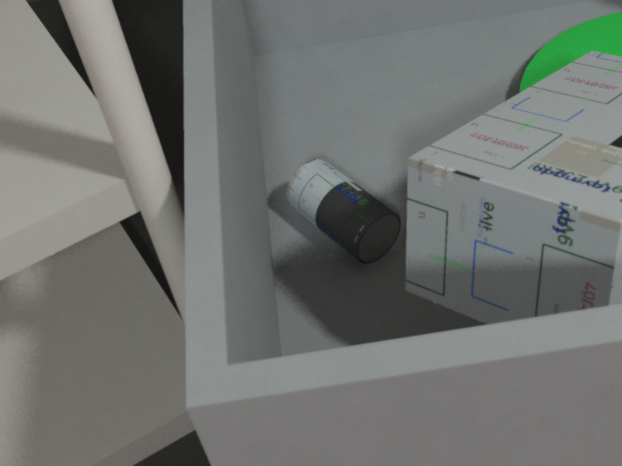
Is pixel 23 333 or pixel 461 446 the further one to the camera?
pixel 23 333

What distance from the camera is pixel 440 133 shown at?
0.57 m

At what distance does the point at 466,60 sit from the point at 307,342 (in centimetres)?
24.4

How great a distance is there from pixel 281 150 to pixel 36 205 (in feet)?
0.86

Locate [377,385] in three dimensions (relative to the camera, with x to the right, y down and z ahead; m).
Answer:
(0.019, 0.044, 0.267)

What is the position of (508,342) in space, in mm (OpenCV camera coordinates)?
(57, 32, 267)

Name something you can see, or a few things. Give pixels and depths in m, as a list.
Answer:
- box (524, 202): 0.352 m

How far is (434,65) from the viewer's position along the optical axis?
61.8 centimetres

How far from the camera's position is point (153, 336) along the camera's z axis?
0.48 metres

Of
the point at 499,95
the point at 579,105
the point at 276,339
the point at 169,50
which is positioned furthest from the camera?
the point at 169,50

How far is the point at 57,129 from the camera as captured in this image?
0.36 metres

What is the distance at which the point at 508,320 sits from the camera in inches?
14.98

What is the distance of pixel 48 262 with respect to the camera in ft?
1.72

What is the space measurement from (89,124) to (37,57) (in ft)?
0.19

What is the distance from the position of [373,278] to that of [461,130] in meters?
0.13

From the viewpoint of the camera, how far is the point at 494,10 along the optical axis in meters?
0.64

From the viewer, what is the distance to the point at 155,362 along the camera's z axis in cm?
46.8

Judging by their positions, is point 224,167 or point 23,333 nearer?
point 224,167
